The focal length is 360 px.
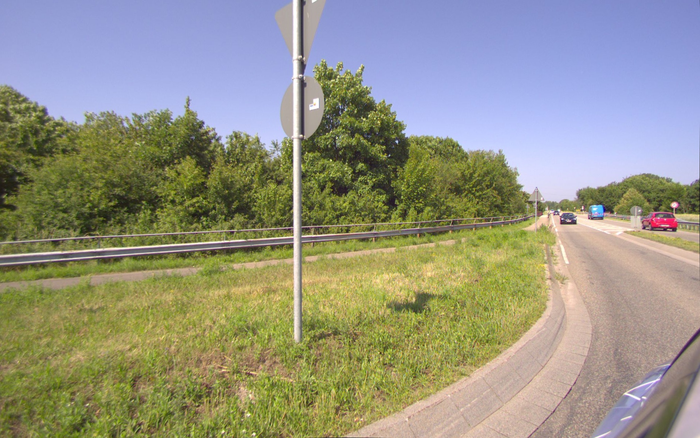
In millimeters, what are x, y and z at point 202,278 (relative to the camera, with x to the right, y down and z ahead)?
(-3633, 1555, 9230)

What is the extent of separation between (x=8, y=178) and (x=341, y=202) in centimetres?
1596

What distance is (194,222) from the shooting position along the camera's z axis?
15548 mm

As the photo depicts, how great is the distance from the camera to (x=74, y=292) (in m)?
7.73

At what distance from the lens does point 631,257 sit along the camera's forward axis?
1194 centimetres

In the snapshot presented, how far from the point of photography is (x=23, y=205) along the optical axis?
44.0 ft

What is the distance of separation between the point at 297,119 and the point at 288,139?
21921 mm

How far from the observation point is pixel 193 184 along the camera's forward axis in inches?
631

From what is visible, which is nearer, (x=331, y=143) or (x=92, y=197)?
(x=92, y=197)

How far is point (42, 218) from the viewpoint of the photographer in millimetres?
12866

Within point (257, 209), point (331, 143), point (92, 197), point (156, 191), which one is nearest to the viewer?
point (92, 197)

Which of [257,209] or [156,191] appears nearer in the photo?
[156,191]

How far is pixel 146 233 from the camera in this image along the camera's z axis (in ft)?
45.9

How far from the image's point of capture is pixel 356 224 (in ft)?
58.5

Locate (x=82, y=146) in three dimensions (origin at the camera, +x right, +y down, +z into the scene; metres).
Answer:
(-11.17, -2.78, 15.37)

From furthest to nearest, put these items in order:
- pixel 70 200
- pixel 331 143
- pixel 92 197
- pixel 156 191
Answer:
1. pixel 331 143
2. pixel 156 191
3. pixel 92 197
4. pixel 70 200

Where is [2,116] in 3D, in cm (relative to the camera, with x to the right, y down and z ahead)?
(-2560, -706, 2702)

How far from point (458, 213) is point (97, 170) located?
23420mm

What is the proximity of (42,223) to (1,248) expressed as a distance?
208cm

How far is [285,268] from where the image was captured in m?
10.5

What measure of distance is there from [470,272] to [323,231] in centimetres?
1174

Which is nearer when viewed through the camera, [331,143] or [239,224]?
[239,224]

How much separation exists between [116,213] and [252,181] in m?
6.88
